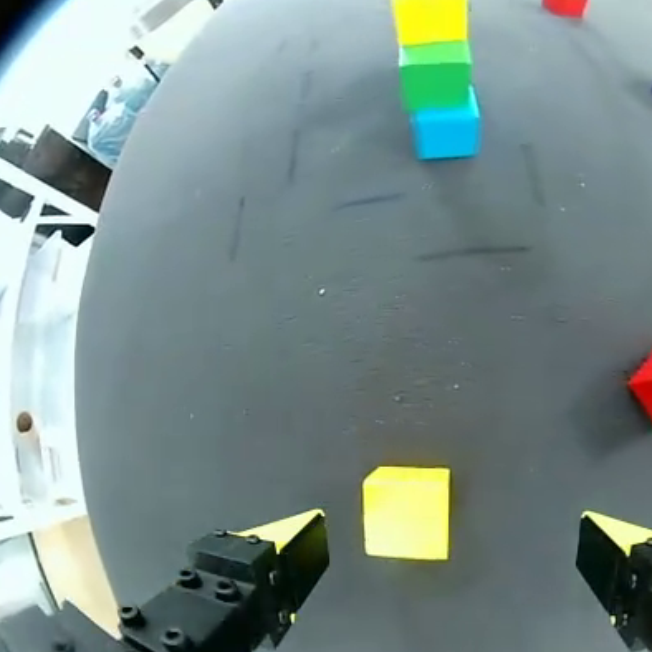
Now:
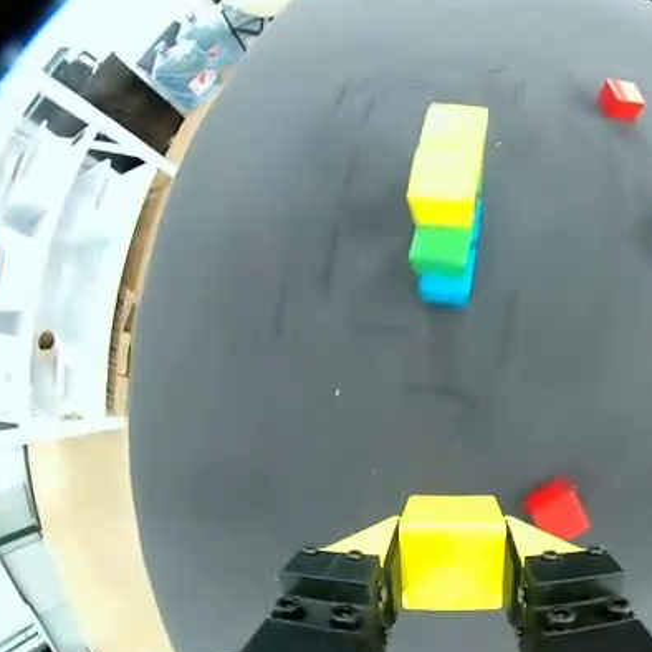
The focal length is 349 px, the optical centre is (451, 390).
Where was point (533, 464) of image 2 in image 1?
[623, 327]
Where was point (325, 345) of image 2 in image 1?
[298, 240]
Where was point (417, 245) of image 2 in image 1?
[407, 60]
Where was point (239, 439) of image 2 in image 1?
[197, 409]
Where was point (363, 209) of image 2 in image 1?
[326, 106]
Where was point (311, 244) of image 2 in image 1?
[270, 150]
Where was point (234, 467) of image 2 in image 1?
[196, 455]
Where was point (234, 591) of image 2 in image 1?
hidden
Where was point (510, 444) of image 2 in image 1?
[585, 304]
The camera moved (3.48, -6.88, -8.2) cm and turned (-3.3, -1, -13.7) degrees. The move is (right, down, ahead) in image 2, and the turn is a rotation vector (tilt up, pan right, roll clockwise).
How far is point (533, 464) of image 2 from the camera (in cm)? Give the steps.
In image 1: (623, 327)
Lens distortion: too large to triangulate
Depth by eye ≈ 23.1 cm
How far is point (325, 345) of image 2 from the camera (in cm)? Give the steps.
In image 1: (298, 240)
Lens distortion: too large to triangulate
Depth by eye ≈ 23.1 cm
